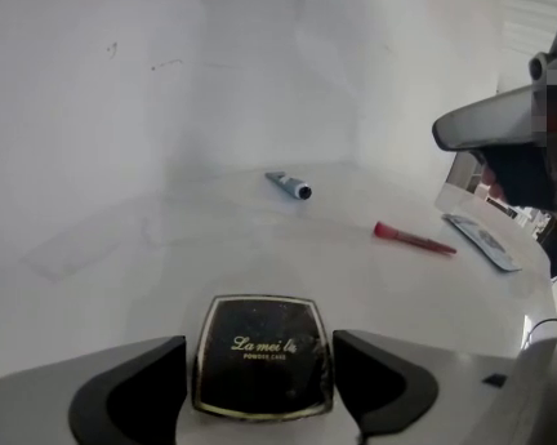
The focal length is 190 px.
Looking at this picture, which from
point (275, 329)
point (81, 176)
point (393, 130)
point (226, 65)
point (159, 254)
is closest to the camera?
point (275, 329)

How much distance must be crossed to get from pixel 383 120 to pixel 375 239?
444 millimetres

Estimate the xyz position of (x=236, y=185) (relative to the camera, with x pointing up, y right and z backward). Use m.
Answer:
(0.056, -0.060, -0.279)

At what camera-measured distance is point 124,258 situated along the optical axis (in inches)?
5.25

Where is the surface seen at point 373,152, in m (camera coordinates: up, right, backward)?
(0.195, 0.265, -0.517)

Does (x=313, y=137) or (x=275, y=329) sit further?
(x=313, y=137)

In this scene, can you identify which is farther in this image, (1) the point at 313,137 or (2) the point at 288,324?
(1) the point at 313,137

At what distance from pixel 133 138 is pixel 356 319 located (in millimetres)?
335

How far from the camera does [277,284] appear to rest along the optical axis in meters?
0.14

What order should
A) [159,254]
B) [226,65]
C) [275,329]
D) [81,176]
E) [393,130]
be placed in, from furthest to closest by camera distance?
[393,130] → [226,65] → [81,176] → [159,254] → [275,329]

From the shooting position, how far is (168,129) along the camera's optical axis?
24.7cm

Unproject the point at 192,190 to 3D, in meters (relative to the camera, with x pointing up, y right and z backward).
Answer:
(0.047, -0.118, -0.253)

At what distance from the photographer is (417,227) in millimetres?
254

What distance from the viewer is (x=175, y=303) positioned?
0.357 feet

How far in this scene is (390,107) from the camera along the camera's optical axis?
0.48 meters

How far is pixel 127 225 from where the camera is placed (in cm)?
17.3

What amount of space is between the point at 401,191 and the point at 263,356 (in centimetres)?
41.3

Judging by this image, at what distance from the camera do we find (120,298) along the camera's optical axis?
101 mm

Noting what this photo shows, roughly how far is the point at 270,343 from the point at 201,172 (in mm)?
285

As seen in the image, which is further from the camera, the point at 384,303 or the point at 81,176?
the point at 81,176

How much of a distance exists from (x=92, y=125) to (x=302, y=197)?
0.31 m

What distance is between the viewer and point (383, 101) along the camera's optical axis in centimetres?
45.4

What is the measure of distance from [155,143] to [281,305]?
0.924ft
